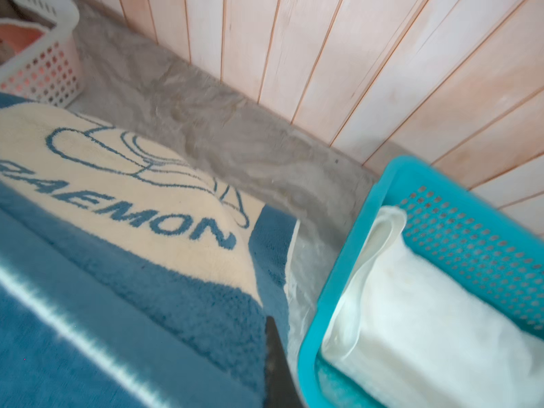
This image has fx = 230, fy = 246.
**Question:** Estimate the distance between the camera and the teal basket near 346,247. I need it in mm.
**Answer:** From the lens, the teal basket near 346,247 is about 227 mm away.

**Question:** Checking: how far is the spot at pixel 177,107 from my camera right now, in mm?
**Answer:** From the viewpoint of this photo, the spot at pixel 177,107 is 363 mm away.

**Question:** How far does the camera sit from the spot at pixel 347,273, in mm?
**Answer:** The spot at pixel 347,273 sits 217 mm from the camera.

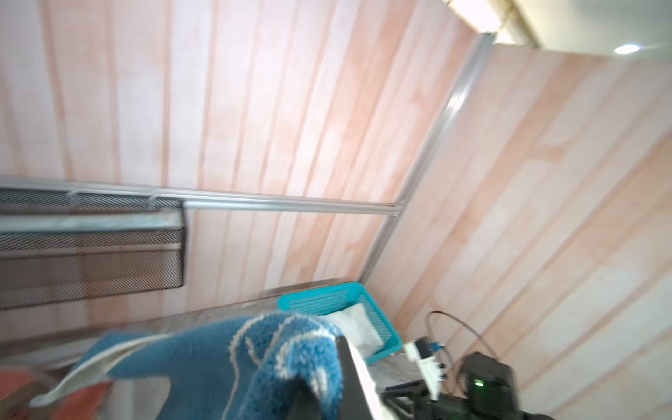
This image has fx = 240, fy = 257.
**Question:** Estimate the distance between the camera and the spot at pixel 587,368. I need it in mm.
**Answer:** From the lens, the spot at pixel 587,368 is about 562 mm away.

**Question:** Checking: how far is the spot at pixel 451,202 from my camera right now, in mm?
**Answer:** From the viewpoint of this photo, the spot at pixel 451,202 is 806 mm away.

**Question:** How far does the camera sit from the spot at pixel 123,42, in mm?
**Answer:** The spot at pixel 123,42 sits 371 mm from the camera.

